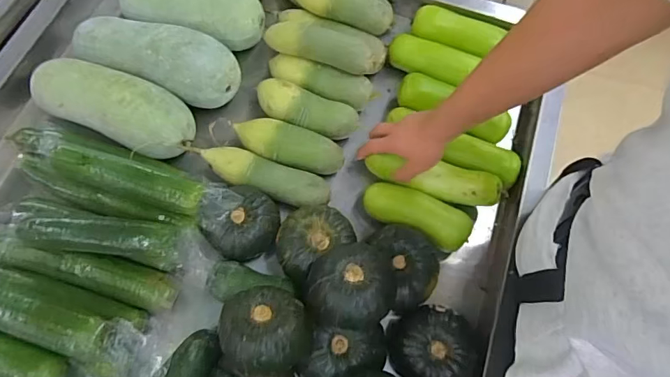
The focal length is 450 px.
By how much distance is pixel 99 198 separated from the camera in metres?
0.639

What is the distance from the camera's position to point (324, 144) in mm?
688

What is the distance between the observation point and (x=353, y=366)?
544 millimetres

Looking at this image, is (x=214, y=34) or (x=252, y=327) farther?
(x=214, y=34)

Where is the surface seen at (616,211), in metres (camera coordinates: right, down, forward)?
(0.220, 0.018, 0.351)

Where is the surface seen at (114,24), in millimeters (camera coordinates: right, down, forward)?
(-341, -253, 694)

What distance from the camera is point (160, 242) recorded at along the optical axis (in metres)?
0.575

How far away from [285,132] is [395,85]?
0.227 metres

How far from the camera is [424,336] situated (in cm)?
57.7

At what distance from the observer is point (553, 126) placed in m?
0.678

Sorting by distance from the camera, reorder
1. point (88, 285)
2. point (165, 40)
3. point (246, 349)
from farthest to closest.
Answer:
1. point (165, 40)
2. point (88, 285)
3. point (246, 349)

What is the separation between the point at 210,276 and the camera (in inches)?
23.41

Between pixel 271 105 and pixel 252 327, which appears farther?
pixel 271 105

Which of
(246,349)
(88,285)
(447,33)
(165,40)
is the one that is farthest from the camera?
(447,33)

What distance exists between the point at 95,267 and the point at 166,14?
399 millimetres

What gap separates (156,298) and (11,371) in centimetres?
16.9

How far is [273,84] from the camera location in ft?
2.336

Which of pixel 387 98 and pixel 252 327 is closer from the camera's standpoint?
pixel 252 327

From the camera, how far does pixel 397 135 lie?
0.630m

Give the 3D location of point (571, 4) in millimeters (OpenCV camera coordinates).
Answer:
(195, -152, 372)

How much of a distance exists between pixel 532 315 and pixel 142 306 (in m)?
0.486

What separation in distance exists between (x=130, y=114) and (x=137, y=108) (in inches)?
0.50

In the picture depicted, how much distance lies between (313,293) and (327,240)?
0.106 m
